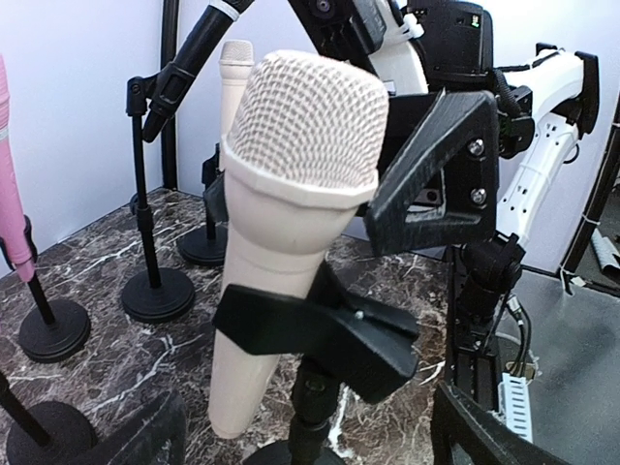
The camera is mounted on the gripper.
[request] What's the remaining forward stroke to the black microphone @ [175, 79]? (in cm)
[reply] 28.1 cm.
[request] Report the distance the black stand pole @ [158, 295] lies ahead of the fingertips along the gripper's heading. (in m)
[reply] 0.294 m.
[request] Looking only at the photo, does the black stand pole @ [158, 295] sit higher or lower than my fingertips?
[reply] Higher.
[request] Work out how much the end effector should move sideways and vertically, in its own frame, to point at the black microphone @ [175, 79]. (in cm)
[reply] Left: 13.6 cm / up: 11.0 cm.
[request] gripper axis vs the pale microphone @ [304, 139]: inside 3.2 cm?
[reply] Nope.
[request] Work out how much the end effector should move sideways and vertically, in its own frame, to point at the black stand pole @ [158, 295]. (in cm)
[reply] Left: 20.5 cm / down: 16.6 cm.
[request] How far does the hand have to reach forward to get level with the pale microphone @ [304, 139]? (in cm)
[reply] 1.4 cm.
